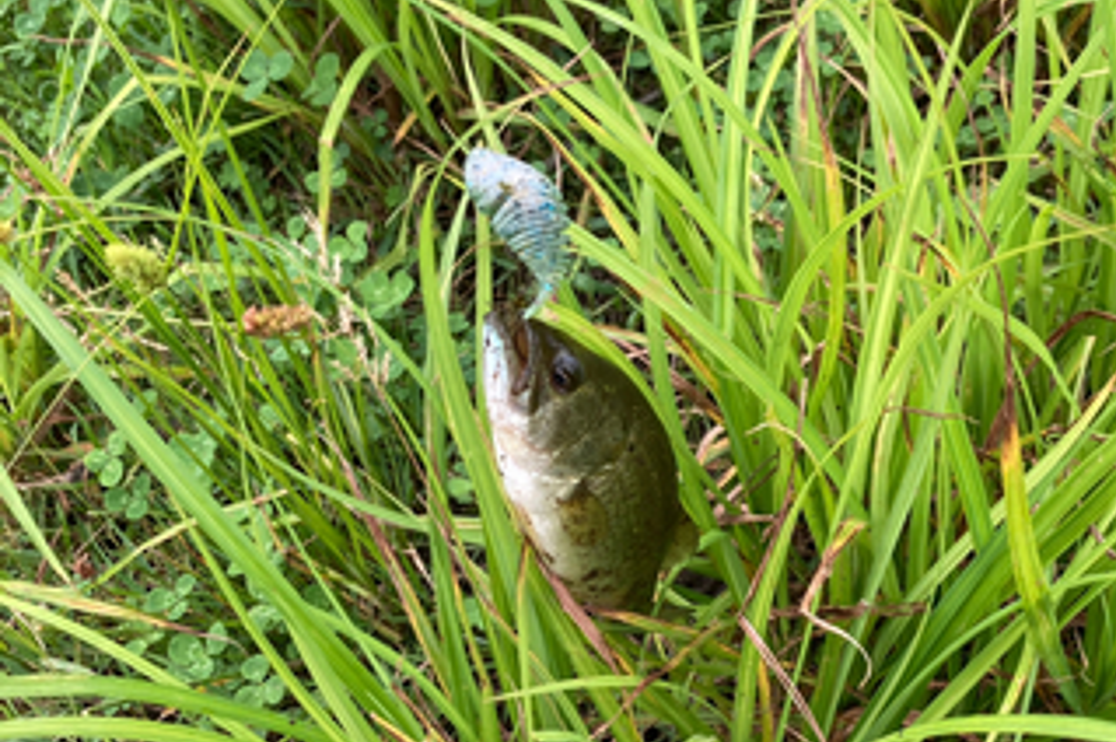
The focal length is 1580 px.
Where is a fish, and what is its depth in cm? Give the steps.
Pixel: (582, 463)
Endpoints: (509, 309), (648, 607)
Size in the image = √((648 - 509)² + (607 - 309)²) = 329 px
Actual size ≈ 12.4 cm
Depth = focal length · actual size / size in the image = 1580 · 12.4 / 329 = 59.6 cm
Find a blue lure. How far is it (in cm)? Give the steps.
Pixel: (523, 218)
Endpoints: (484, 148), (558, 285)
Size in the image = √((558 - 484)² + (285 - 148)²) = 156 px
Actual size ≈ 5.3 cm
Depth = focal length · actual size / size in the image = 1580 · 5.3 / 156 = 53.7 cm
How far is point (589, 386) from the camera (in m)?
0.584
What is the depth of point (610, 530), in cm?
61.6
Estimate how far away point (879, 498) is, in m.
0.656
